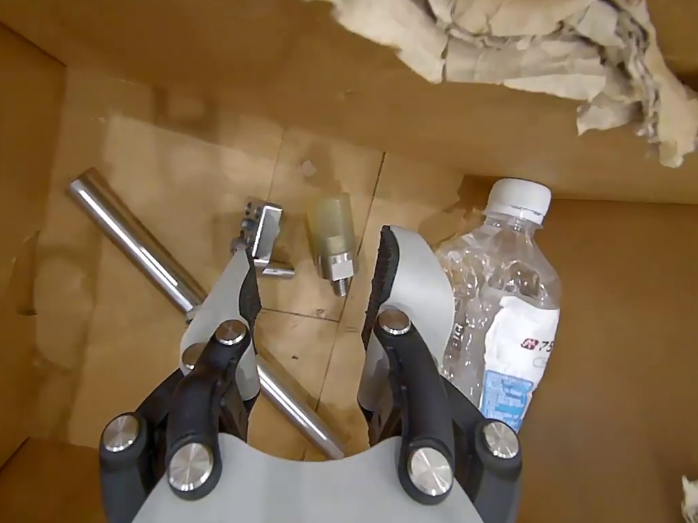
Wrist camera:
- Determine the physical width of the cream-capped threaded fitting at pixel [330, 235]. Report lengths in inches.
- 1.0 in
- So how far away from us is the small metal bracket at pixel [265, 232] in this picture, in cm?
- Roughly 16.8 cm from the viewpoint.
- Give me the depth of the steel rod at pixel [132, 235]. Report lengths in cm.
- Roughly 16.8 cm.
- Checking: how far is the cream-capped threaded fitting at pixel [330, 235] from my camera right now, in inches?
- The camera is 6.9 in from the cream-capped threaded fitting at pixel [330, 235].
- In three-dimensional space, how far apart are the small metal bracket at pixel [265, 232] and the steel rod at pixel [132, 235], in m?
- Around 0.067 m.
